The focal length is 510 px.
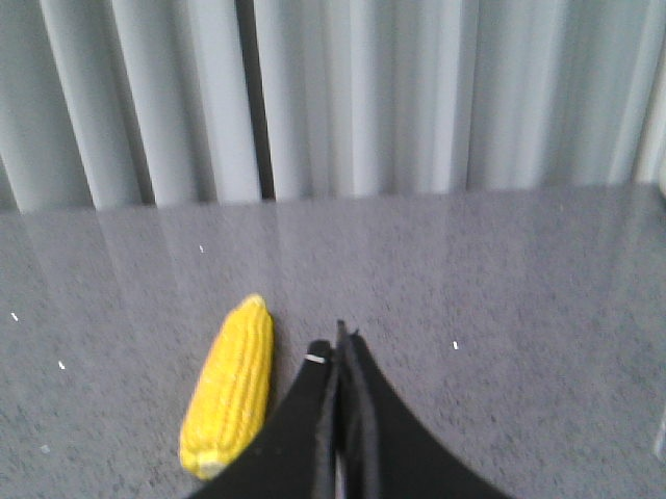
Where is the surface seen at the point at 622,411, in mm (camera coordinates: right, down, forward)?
(210, 125, 371)

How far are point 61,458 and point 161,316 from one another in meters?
0.164

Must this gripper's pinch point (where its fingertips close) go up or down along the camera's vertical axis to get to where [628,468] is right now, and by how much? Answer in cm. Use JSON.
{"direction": "down", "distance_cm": 11.5}

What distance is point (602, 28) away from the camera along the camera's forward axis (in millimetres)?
655

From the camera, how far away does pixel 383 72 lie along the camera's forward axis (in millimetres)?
677

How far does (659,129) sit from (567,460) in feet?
1.787

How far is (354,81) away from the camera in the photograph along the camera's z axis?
673 mm

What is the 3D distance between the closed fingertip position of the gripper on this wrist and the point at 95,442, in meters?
0.324

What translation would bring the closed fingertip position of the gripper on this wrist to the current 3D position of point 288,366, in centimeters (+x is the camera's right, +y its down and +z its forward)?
(-3.7, 7.6, 31.2)

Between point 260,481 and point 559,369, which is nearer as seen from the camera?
point 260,481

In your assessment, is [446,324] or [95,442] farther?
[446,324]

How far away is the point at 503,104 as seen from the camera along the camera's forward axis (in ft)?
2.323

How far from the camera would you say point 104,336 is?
1.560 feet

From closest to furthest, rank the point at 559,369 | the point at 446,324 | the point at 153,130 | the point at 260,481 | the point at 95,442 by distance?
the point at 260,481 < the point at 95,442 < the point at 559,369 < the point at 446,324 < the point at 153,130

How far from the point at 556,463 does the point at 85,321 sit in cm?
42.0

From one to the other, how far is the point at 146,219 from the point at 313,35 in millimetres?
330

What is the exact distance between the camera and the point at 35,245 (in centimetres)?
64.6

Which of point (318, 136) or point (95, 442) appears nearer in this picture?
point (95, 442)

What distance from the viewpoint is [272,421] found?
0.080 m

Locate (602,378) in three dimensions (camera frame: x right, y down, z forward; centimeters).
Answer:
(21.0, 10.9, 39.8)

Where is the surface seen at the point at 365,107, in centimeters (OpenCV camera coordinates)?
(4.8, -17.4, 68.8)

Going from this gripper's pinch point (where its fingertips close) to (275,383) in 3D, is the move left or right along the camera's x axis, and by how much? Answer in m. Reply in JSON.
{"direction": "left", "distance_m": 0.047}

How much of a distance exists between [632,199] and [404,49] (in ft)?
1.177

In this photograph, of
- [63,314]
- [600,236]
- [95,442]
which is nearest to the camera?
[95,442]

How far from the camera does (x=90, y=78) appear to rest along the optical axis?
2.210 ft

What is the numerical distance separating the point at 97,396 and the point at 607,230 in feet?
1.848

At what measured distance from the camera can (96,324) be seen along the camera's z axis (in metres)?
0.491
